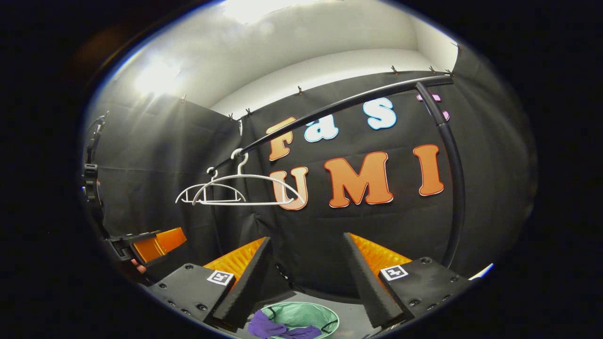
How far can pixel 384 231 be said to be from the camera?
0.711 m

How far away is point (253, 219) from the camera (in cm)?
129.4

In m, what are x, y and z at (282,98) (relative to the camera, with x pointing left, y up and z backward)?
(0.191, 0.808, -1.272)

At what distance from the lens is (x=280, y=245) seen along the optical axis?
1.168 m

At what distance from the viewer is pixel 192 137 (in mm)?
925

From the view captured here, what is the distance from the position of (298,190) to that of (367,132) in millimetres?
637

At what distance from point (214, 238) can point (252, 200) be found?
20.98 inches

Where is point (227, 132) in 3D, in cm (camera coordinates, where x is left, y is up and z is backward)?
(73.1, 44.9, -129.2)

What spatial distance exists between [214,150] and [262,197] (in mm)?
627

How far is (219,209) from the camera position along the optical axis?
1.044 meters

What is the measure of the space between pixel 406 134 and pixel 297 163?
75.4cm

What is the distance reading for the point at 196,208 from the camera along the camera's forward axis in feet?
2.736

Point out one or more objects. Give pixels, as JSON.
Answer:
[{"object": "green hamper", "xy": [305, 313]}]

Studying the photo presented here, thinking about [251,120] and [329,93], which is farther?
[251,120]

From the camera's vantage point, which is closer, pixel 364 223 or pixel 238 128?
pixel 364 223

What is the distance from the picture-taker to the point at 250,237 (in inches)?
46.45

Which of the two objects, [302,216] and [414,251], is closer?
[414,251]

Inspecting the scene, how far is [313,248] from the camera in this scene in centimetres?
97.6
